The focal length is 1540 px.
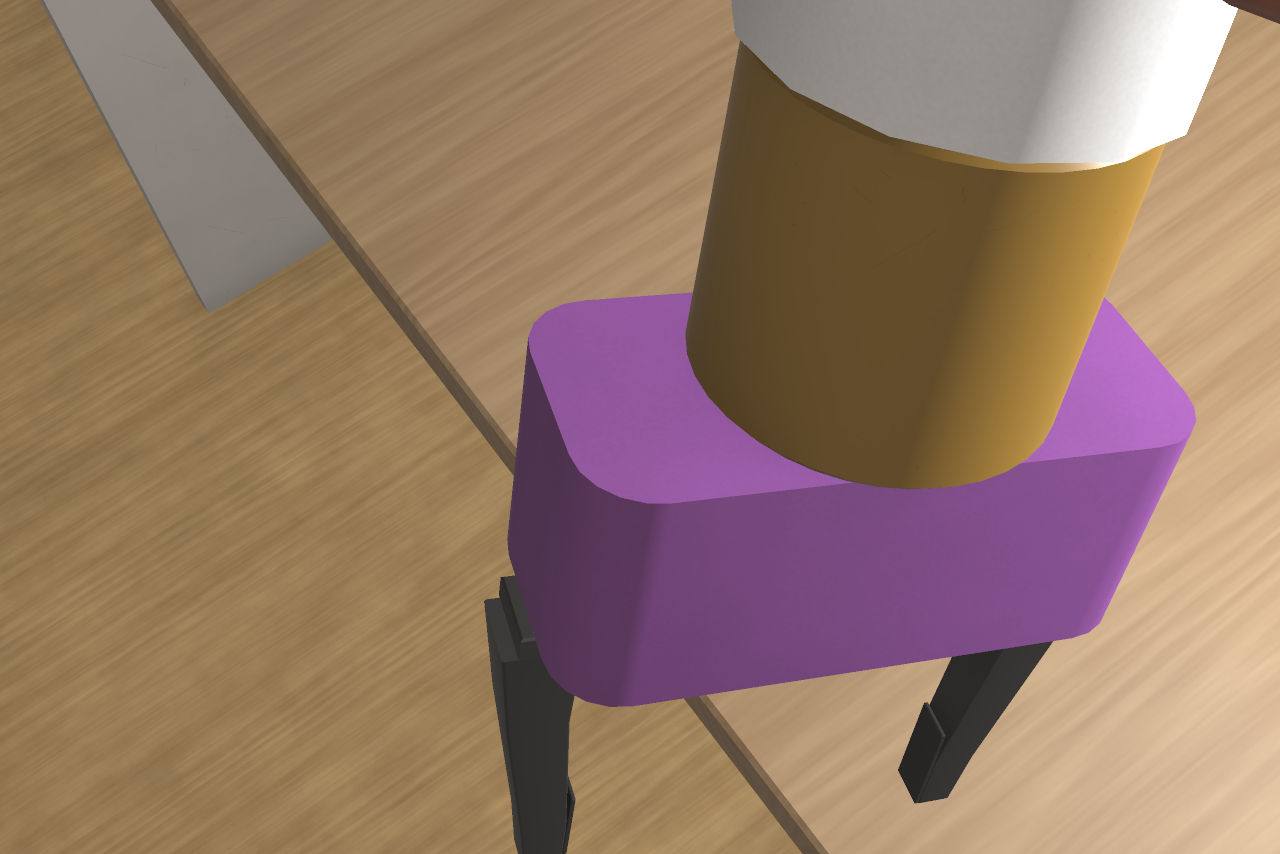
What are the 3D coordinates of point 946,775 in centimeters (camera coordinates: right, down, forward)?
(7.4, 8.4, 37.3)

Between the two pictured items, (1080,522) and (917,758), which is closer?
(1080,522)

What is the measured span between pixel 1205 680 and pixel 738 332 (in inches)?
13.47

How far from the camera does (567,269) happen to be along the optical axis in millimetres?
592

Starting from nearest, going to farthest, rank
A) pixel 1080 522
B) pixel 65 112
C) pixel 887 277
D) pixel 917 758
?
pixel 887 277 < pixel 1080 522 < pixel 917 758 < pixel 65 112

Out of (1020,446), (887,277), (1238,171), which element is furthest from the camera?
(1238,171)

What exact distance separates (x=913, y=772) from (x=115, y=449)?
109.4 centimetres

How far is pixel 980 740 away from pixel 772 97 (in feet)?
0.645

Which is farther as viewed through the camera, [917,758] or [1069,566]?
[917,758]

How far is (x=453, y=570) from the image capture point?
1290 mm

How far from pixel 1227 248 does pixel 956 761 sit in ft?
1.017

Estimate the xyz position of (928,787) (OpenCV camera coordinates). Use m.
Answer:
(0.070, 0.088, 0.374)

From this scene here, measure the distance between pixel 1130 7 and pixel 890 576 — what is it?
0.376ft

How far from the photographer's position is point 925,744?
36.9 centimetres

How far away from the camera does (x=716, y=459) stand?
0.256 metres

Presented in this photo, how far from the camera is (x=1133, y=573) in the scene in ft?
1.774

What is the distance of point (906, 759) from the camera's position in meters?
0.380

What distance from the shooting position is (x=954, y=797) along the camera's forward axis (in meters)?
0.508

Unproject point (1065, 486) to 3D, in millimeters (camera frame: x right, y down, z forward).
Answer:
(75, 11, 273)

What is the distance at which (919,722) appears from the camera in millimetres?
371

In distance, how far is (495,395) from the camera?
569 millimetres

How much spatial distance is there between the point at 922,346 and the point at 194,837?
1.093m
